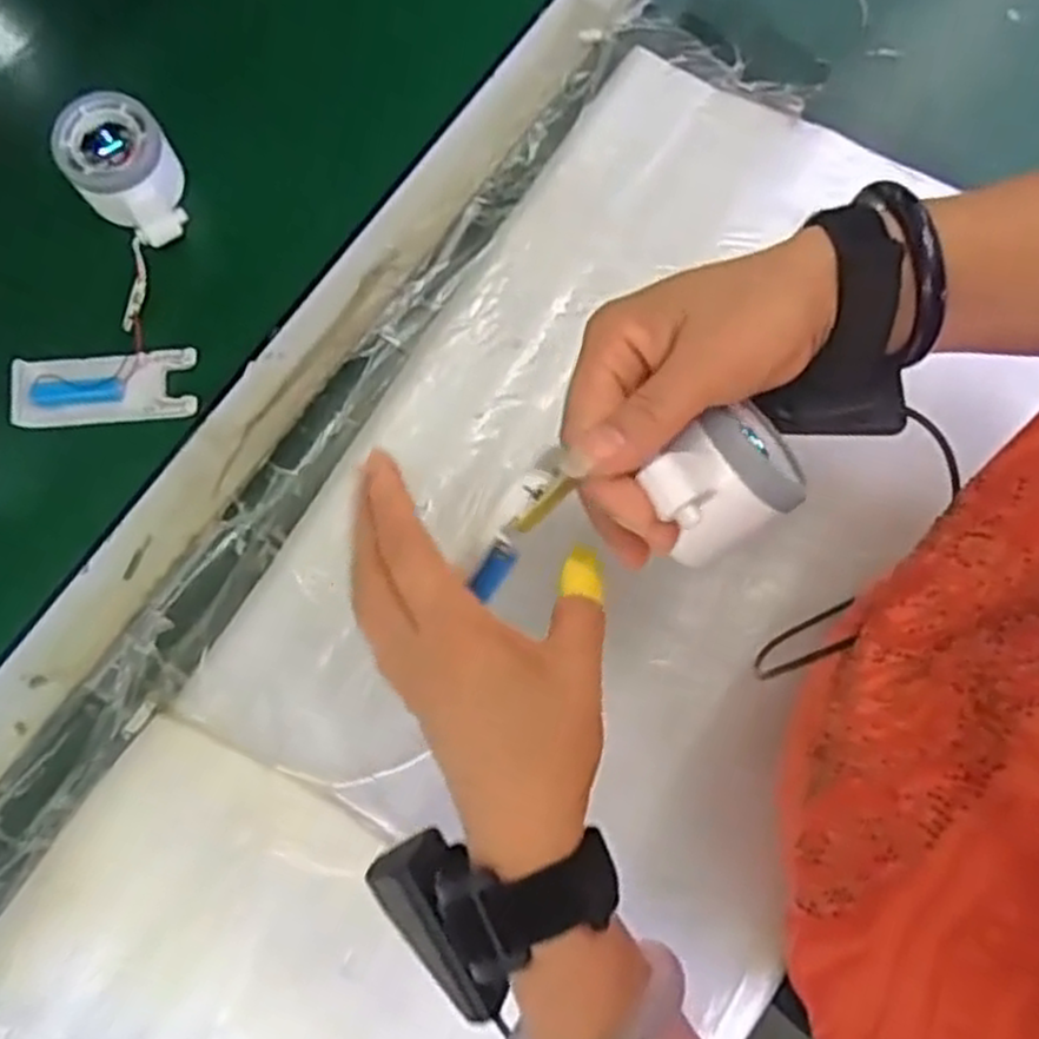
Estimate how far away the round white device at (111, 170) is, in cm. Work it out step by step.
Edges: (71, 102), (181, 237)
True size ≈ 10.2 cm
Size in the image = √((181 − 71)² + (237 − 102)²) = 174 px
Focal length ≈ 890 px
Distance = focal length × true size ÷ size in the image = 890 × 10.2 ÷ 174 = 52.2 cm
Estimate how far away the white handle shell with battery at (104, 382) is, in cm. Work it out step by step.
Edges: (9, 413), (197, 398)
True size ≈ 11.2 cm
Size in the image = √((197 − 9)² + (413 − 398)²) = 189 px
Distance = focal length × true size ÷ size in the image = 890 × 11.2 ÷ 189 = 52.7 cm
